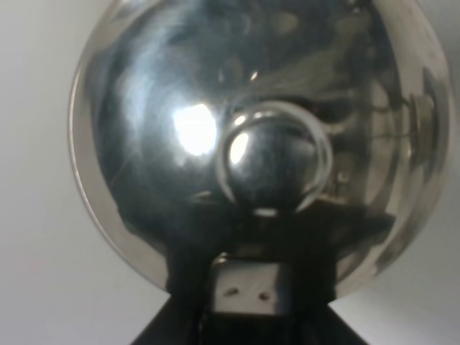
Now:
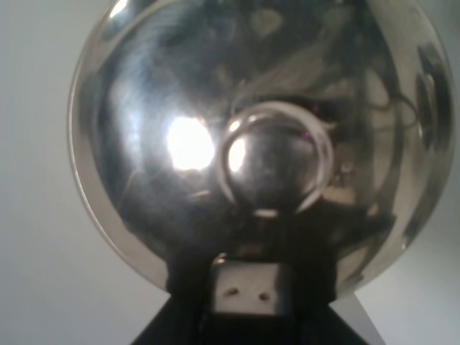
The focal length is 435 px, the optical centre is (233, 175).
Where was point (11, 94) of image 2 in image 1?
out of view
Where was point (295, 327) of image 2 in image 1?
on the gripper
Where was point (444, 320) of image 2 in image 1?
out of view
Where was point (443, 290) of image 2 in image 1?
[399, 325]
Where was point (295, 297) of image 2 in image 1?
on the gripper
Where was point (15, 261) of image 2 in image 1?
out of view
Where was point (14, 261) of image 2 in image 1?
out of view
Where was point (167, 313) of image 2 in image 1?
on the gripper
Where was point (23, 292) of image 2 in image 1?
out of view
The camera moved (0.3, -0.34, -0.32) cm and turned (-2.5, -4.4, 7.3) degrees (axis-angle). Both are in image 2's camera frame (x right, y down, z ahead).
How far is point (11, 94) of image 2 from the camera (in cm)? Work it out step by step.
Same point in image 1: out of view, so can't triangulate
Depth by eye ~ 28.6 cm
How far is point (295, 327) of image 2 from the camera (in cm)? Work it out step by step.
Same point in image 1: it moves with the camera, so can't triangulate
Depth by eye ~ 9.0 cm
